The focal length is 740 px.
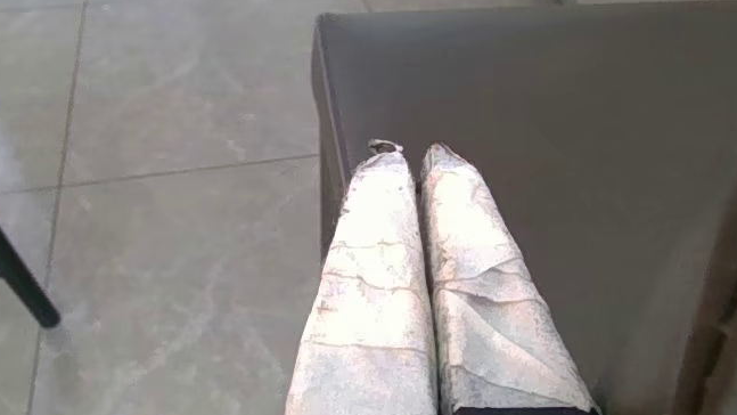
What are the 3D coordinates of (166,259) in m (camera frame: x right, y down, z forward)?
(-0.299, 0.077, 1.088)

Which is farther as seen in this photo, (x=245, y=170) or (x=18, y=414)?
(x=245, y=170)

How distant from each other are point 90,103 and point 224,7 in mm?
400

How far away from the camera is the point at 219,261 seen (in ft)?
3.568

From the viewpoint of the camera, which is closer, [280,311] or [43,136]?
[280,311]

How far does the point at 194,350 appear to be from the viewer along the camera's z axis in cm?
97.4

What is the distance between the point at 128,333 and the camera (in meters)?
0.992

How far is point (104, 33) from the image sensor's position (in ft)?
5.084

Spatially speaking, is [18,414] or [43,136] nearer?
[18,414]

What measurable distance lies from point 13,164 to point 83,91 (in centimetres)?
21.8

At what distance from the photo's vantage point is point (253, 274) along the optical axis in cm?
106.9

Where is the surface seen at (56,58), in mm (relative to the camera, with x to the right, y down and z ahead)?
(-632, -301, 1480)

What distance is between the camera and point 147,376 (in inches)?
37.19

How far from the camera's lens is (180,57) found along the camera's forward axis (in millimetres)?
1475

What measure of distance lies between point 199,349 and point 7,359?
256 mm

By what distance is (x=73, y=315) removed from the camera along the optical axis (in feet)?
3.331

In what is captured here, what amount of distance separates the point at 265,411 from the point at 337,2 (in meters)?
0.998

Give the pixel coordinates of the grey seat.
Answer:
[553,113]
